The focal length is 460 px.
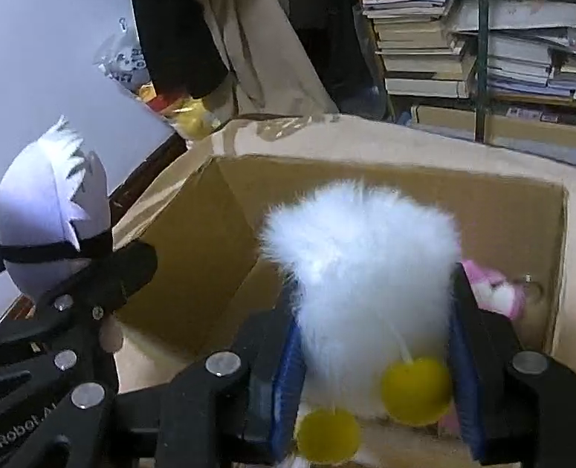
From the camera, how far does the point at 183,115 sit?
3.762 ft

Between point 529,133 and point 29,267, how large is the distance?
1.03 meters

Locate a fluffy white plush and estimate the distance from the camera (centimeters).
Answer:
[362,275], 10.1 centimeters

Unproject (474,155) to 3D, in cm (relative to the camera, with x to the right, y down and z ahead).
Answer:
(18.2, -7.5, 41.9)

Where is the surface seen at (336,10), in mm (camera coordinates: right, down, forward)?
(107, -552, 1036)

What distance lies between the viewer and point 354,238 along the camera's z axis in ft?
0.34

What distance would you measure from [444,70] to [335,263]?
0.97m

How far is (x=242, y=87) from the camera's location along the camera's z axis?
3.660 feet

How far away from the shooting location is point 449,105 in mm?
1011

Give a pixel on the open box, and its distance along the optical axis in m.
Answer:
(526, 201), 0.222 m

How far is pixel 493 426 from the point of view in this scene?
6.7 cm

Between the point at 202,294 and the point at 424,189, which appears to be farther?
the point at 202,294

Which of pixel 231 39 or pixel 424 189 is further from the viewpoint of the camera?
pixel 231 39

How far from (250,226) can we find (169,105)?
0.86 meters

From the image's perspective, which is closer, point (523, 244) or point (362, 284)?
point (362, 284)

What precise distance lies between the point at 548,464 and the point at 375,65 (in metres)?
1.09

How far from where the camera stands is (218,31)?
3.277 feet

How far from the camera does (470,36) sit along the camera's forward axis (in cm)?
87.9

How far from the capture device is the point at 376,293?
0.10 m
